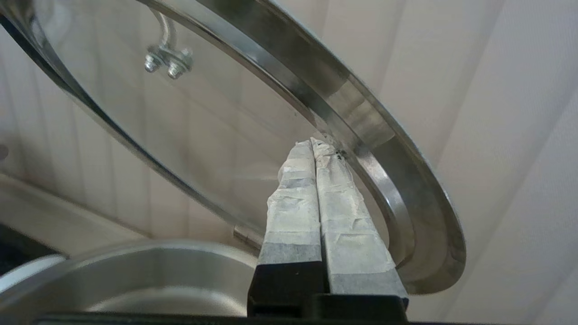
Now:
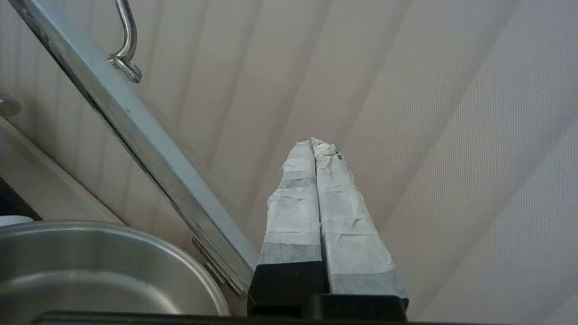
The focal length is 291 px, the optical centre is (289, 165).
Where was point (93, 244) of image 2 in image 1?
[142, 265]
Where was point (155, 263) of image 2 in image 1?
[207, 268]
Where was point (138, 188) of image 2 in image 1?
[162, 200]
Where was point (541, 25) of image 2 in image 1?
out of view
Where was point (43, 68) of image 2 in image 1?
[19, 103]
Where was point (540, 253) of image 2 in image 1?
out of view
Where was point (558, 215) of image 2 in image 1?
out of view
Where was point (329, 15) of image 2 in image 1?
out of view
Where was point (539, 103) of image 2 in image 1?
out of view
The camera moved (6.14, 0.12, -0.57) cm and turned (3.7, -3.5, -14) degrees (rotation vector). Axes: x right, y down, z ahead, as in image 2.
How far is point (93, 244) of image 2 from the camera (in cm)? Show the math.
Same point in image 1: (142, 265)
Lens distortion: small
With the camera's turn undone = (142, 265) rotated by (-3.7, 3.5, 14) degrees = (139, 246)
Parallax in x = 139 - 93 = 46 px
Pixels from centre = 139 - 289 = -150 px
Depth = (focal length × move right - pixels from centre × move ahead) / parallax = (291 × 6.14 - (-150) × (-0.57)) / 46 = (1786.74 - 85.5) / 46 = 1701.24 / 46 = 37.0 cm
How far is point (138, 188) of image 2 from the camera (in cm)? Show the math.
Same point in image 1: (162, 200)
Lens distortion: small
With the camera's turn undone = (162, 200) rotated by (-3.7, 3.5, 14) degrees = (175, 189)
Parallax in x = 175 - 138 = 37 px
Pixels from centre = 175 - 289 = -114 px
Depth = (focal length × move right - pixels from centre × move ahead) / parallax = (291 × 6.14 - (-114) × (-0.57)) / 37 = (1786.74 - 64.98) / 37 = 1721.76 / 37 = 46.5 cm
